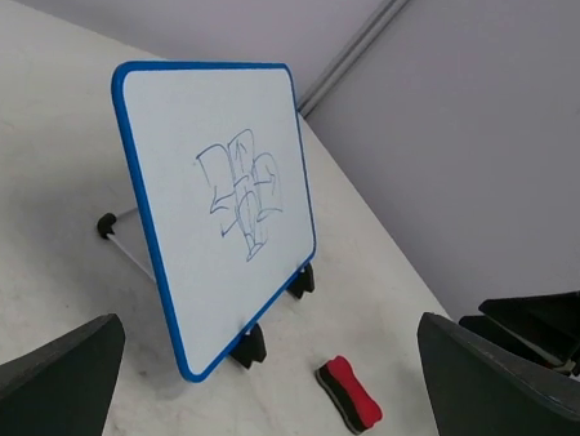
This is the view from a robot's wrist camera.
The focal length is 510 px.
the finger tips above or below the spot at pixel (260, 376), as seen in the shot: above
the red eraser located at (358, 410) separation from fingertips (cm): 34.3
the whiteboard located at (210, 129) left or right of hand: left
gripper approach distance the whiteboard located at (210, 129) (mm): 237
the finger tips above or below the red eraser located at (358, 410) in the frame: above
